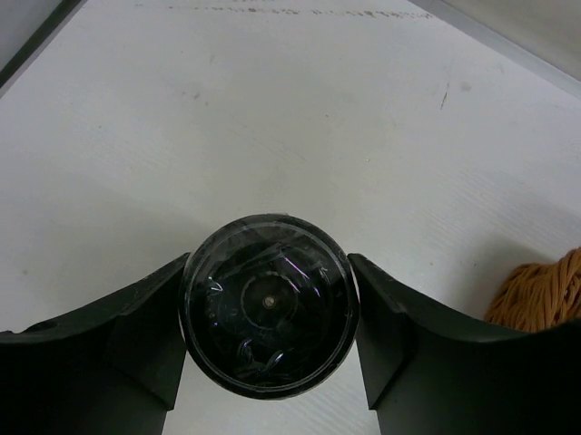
<question>Depth estimate for the surface at [207, 400], please.</question>
<answer>23.7 centimetres.</answer>
<question>Depth estimate for the surface at [135, 142], please.</question>
<answer>26.8 centimetres.</answer>
<question>Depth estimate for the surface at [384, 140], please.</question>
<answer>27.7 centimetres.</answer>
<question>Depth estimate for the surface at [489, 212], please.</question>
<answer>27.0 centimetres.</answer>
